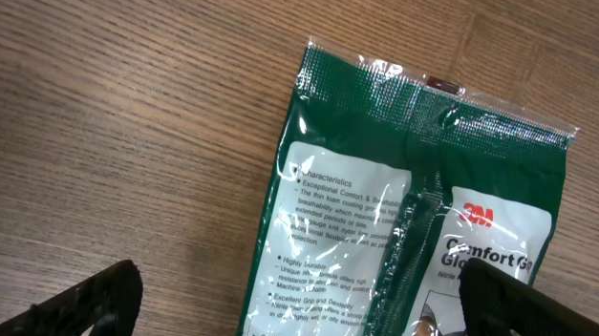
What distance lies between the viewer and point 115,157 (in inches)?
4.96

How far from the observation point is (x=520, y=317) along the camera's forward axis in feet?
0.225

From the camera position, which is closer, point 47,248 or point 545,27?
point 47,248

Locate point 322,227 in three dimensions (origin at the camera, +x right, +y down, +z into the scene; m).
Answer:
(0.009, 0.024, 0.125)

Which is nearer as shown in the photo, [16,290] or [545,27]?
[16,290]

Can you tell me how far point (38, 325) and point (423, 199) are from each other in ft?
0.412

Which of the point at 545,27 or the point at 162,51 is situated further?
the point at 545,27

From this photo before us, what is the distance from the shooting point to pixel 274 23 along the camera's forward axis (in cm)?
13.0

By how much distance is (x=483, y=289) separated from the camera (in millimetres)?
81

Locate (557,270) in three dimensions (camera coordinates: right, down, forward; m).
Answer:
(0.135, 0.054, 0.158)

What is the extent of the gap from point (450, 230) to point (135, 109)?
0.140 metres

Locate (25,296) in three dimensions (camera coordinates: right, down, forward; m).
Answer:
(-0.111, 0.052, 0.126)

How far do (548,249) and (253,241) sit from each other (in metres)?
0.150

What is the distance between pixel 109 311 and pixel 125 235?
56mm

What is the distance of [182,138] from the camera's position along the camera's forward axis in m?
0.129

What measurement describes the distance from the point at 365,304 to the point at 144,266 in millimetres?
95

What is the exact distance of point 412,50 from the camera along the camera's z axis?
0.454 ft

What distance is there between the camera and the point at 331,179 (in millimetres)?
125

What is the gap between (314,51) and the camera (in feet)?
0.434

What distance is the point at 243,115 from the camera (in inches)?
5.16

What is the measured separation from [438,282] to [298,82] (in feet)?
0.347
